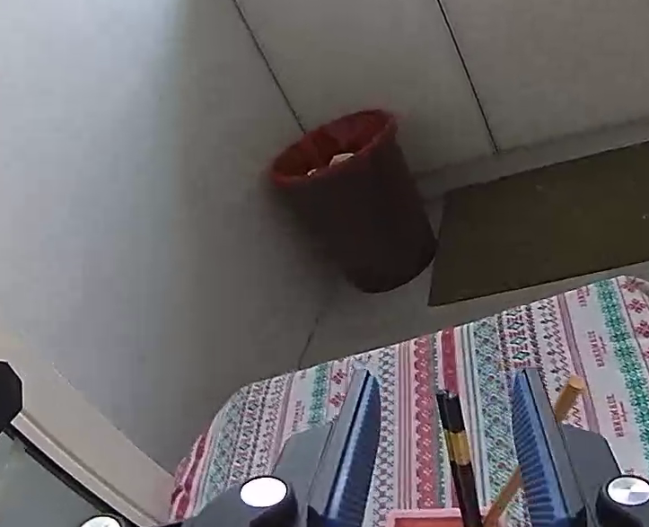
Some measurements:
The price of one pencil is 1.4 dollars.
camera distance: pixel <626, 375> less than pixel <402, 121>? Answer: Yes.
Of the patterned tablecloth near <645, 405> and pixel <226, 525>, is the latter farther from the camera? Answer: No.
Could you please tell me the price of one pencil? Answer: One pencil costs 1.4 dollars.
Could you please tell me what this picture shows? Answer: It shows a robot gripper above a colourful patterned cloth, with a dark red bin on the floor beyond it.
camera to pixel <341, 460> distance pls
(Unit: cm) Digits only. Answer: 9.5
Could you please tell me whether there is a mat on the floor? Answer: Yes, there is a mat on the floor.
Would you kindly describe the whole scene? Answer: A gripper with two blue ridged fingers reaches over a table covered in a cloth with red, green and blue patterned stripes, where a black stick-like object with a gold band and a wooden stick stand upright. Beyond the table, a dark red bin sits on a pale tiled floor beside a brownish-green mat.
